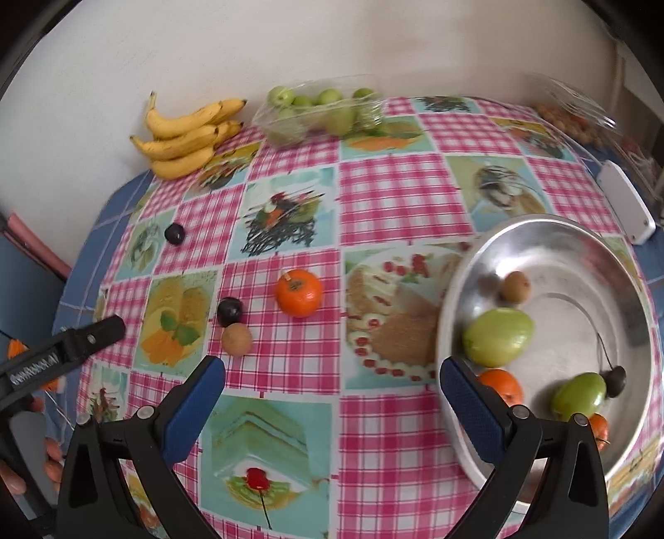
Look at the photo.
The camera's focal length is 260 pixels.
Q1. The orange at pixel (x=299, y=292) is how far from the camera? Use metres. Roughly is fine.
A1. 0.18 metres

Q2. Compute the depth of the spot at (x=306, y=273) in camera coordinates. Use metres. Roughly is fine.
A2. 0.19 metres

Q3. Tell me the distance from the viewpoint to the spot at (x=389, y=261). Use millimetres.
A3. 208 millimetres

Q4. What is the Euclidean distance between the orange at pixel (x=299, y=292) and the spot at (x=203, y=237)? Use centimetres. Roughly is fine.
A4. 18 centimetres

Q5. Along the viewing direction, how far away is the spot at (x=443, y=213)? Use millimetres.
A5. 218 millimetres

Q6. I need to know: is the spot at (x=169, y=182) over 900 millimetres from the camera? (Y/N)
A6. N

